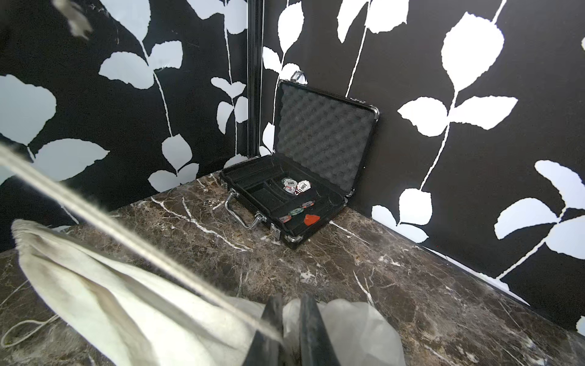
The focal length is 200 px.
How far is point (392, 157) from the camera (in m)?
0.497
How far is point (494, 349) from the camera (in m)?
0.319
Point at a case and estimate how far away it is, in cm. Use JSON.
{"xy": [324, 123], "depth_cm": 54.2}
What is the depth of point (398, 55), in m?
0.421
